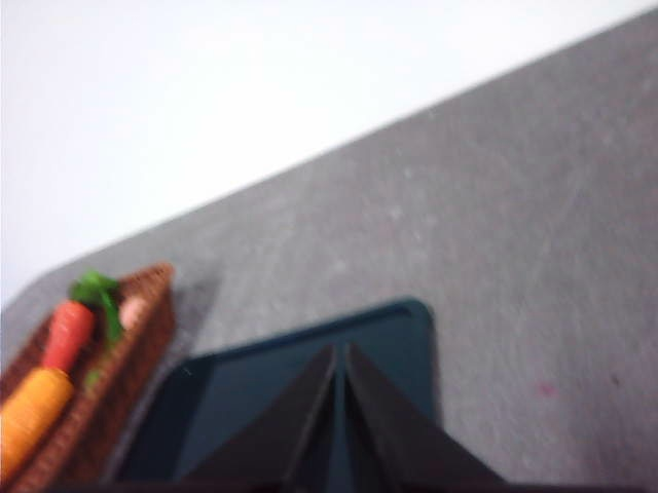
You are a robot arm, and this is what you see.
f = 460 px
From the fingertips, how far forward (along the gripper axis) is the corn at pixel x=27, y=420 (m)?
about 0.238m
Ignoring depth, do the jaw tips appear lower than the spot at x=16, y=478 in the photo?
no
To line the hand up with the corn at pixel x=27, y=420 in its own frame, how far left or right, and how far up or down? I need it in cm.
28.7cm left, 23.5cm down
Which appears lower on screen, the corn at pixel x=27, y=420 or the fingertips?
the corn at pixel x=27, y=420
